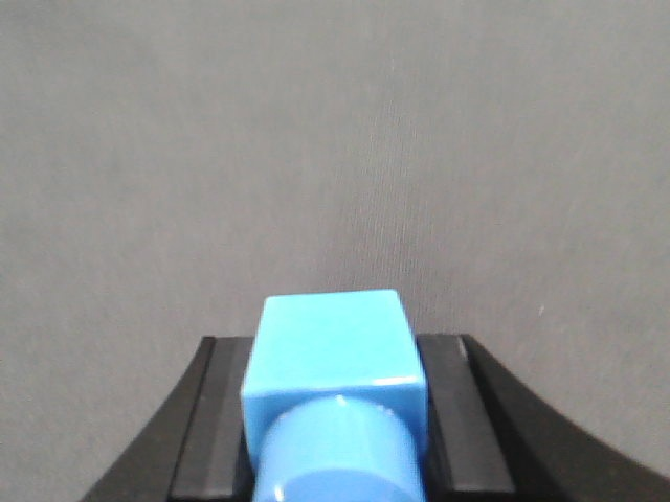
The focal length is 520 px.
How far back from the lens is the point at (562, 170)? 37.2 centimeters
What's the camera depth reading for the point at (300, 350)? 9.2 centimeters
Which of the point at (405, 357) and the point at (330, 180) is at the front, depth-wise? the point at (405, 357)
Does the point at (632, 436) sit beyond the 60 centimeters mark from the camera? no
Can you tell if the point at (458, 369) is more than 5.2 centimeters away from the camera? yes
At what distance from the camera does the point at (273, 103) appear? 41.3 centimeters
